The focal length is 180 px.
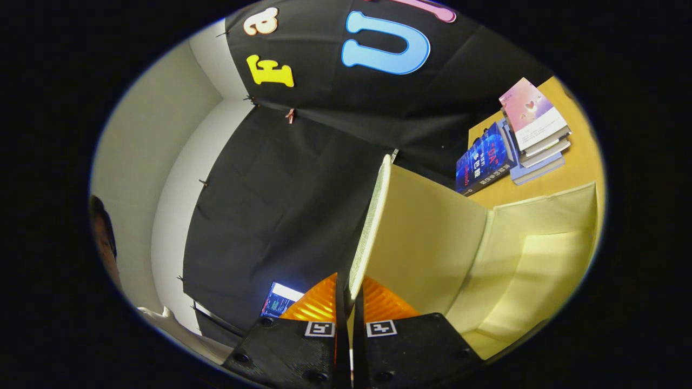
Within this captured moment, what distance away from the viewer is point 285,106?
107.0cm

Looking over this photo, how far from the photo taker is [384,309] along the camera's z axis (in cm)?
8.7

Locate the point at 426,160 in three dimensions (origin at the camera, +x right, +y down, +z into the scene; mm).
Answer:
(433, -270, 923)

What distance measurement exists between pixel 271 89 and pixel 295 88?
25.3 cm

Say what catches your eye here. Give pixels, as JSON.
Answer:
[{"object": "wooden table", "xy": [584, 162]}, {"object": "storage box", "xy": [541, 253]}]

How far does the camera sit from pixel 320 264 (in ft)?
2.965

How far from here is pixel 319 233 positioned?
0.943 meters

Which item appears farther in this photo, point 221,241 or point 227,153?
point 227,153

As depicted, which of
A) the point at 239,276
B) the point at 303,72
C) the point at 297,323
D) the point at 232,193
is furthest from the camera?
the point at 232,193

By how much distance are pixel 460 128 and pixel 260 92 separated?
4.408ft

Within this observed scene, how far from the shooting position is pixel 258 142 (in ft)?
3.615

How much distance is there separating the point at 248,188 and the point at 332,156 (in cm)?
59.4

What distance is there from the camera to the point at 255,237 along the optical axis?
92.6cm

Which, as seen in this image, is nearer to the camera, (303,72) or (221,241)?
(303,72)

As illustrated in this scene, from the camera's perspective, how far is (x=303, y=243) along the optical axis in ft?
3.037

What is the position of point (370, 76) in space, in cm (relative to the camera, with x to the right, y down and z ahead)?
(8.2, -61.3, 57.8)

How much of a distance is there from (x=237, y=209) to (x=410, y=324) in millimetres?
1192

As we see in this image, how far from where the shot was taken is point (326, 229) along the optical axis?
3.116 feet
